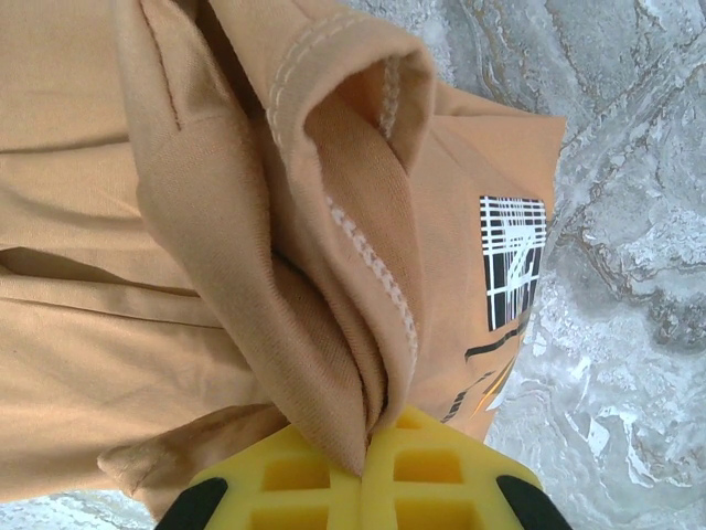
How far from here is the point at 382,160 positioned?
75mm

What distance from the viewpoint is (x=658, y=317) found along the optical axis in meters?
0.313

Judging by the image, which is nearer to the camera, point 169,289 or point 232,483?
point 232,483

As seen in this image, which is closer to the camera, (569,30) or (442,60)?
(442,60)

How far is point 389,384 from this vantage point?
7.3 centimetres

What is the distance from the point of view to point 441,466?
0.071 metres

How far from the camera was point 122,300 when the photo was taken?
0.164 meters

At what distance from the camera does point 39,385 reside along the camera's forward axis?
6.55 inches

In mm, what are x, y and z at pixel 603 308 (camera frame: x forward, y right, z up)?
(290, 169, -29)

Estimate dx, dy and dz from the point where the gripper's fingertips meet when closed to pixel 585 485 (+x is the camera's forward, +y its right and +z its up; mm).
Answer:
(237, 178, -135)

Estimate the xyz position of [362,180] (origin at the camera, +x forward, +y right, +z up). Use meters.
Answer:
(0.073, 0.001, 0.014)

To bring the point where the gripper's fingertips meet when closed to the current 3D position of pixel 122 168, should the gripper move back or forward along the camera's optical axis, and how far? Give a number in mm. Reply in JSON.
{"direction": "forward", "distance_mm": 64}

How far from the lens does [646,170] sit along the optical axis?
27.4cm

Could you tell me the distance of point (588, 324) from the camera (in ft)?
0.946

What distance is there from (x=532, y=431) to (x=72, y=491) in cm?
26.9

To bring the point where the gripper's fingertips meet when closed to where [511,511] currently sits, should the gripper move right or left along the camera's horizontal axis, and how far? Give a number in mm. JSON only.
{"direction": "right", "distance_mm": 19}

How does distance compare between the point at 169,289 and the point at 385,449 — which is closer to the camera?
the point at 385,449

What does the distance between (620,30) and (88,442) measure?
0.338 metres

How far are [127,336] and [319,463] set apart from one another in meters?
0.124

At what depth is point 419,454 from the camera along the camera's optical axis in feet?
0.235

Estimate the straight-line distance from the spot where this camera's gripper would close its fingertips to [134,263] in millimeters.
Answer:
117

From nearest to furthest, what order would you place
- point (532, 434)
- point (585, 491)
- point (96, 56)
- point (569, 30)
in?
point (96, 56) < point (569, 30) < point (532, 434) < point (585, 491)

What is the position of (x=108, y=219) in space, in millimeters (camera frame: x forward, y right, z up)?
(159, -92, 17)

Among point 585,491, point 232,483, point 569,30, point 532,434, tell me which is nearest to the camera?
point 232,483

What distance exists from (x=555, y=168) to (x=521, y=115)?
0.126 ft

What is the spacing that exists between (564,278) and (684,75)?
0.482 feet

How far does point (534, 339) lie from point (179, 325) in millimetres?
213
